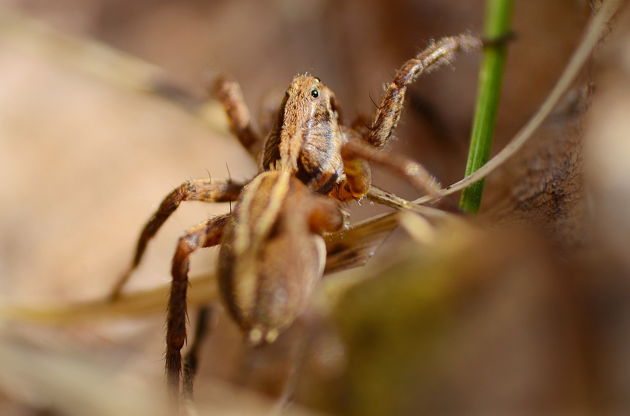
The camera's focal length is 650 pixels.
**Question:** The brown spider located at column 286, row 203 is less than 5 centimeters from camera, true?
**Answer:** yep

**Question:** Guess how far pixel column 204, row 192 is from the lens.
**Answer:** about 3 centimeters

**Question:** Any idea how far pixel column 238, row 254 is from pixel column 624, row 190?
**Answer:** about 2 centimeters

